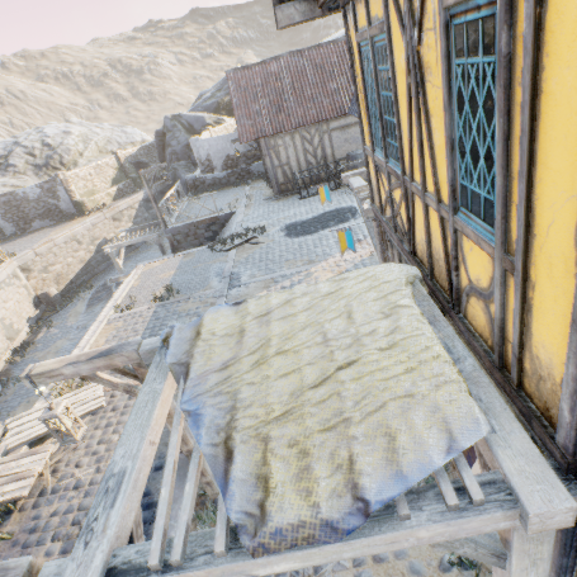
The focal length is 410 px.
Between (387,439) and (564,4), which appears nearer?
(564,4)

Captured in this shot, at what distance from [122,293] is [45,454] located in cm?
791

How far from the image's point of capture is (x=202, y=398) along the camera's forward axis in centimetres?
347

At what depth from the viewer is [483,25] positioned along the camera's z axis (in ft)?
7.43

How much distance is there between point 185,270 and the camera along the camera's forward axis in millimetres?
15759

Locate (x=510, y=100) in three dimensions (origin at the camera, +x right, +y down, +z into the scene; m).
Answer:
(1.14, -0.95, 2.14)

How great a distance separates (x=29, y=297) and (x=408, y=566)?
26.5 metres

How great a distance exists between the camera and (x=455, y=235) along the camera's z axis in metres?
3.31

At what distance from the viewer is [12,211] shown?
3142cm

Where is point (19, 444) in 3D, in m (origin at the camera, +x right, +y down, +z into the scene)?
(-5.61, 3.29, 8.38)

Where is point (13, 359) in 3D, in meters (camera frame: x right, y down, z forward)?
(-13.57, 3.59, 20.23)

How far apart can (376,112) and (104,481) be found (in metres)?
5.01

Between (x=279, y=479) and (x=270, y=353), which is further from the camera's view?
(x=270, y=353)

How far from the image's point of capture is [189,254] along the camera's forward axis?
17382 millimetres

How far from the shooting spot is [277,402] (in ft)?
10.4

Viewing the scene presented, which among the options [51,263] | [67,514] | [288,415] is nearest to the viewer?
[288,415]

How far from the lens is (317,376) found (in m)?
3.35

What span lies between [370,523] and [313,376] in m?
1.30

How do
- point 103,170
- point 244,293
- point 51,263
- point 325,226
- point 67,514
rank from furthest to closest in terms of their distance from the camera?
point 103,170 > point 51,263 > point 325,226 > point 244,293 > point 67,514

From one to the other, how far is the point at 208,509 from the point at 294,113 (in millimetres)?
18893

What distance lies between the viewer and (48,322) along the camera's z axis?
2319cm

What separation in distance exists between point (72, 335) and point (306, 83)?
17.4m

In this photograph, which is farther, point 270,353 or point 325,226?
point 325,226
